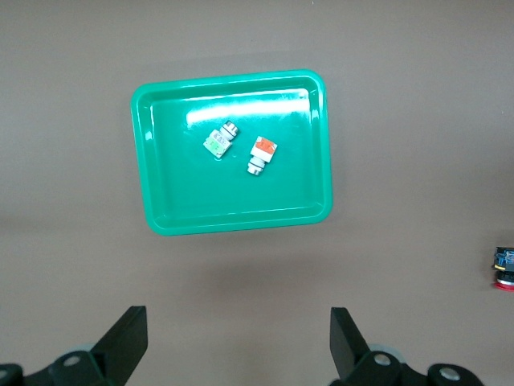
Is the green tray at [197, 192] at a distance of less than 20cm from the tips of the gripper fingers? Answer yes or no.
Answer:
no
